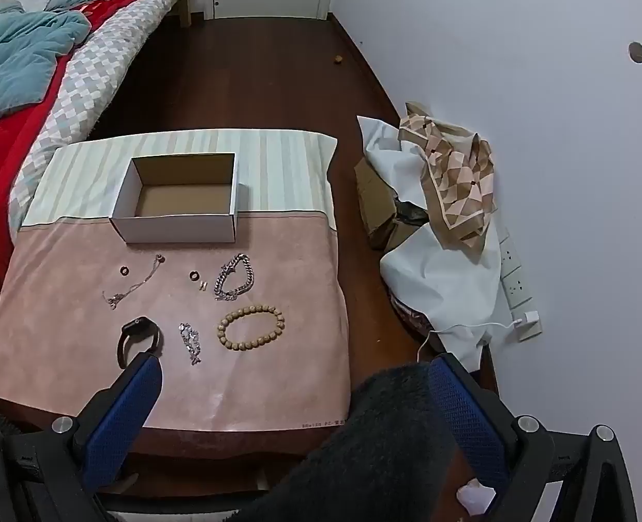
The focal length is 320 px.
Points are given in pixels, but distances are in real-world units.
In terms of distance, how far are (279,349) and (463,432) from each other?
13.37 inches

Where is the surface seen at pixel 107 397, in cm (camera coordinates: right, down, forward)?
(-6.0, 3.9, 7.0)

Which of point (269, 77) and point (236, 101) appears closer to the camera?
point (236, 101)

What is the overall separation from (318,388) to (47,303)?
0.427 meters

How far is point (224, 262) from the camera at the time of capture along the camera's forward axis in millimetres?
441

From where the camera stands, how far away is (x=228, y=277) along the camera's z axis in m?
0.432

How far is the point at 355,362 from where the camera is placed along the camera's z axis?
84.6 centimetres

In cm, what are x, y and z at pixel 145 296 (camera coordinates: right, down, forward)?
(-24.4, 5.0, 39.5)

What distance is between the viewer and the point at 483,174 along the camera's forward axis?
2.568 ft

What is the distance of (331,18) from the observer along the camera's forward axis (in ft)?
6.244

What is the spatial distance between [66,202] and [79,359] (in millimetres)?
294

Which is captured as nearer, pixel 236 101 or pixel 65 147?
pixel 65 147

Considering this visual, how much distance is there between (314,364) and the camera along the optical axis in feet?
1.306

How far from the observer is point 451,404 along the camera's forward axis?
91 millimetres

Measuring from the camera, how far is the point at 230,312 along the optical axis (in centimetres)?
41.0

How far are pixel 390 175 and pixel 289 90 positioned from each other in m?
0.830

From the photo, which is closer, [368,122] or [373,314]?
[373,314]

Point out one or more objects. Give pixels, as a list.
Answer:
- smart band [138, 338]
- bead bracelet [251, 328]
